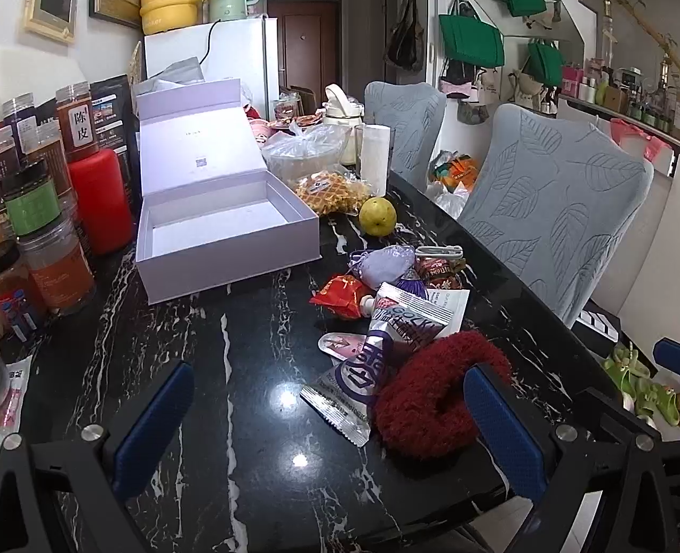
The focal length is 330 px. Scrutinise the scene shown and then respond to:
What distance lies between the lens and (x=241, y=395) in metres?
0.249

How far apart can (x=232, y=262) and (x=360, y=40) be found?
3.645 meters

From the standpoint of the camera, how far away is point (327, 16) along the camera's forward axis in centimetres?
306.3

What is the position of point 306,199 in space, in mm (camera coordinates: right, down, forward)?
(-51, -118, 494)

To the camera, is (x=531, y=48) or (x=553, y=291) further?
(x=531, y=48)

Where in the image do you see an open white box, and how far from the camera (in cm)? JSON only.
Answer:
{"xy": [227, 226], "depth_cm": 48.1}

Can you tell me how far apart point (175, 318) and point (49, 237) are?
7.21 inches

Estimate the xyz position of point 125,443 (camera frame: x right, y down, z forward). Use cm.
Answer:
(-5.2, 4.2, 6.0)

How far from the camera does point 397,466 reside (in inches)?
7.97

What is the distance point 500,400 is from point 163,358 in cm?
28.8

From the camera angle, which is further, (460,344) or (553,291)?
(553,291)

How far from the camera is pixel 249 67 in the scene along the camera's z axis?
1.003 meters

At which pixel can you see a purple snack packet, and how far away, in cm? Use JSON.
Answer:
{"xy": [359, 375], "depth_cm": 22.5}

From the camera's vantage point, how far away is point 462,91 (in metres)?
1.732

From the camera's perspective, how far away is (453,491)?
0.598ft

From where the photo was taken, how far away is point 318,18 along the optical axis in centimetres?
306.3

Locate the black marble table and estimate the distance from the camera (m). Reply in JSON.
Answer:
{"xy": [232, 354], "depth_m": 0.285}

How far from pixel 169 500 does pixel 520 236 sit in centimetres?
71.2

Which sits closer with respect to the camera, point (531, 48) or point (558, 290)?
point (558, 290)

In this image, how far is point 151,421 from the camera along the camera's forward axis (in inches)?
2.89
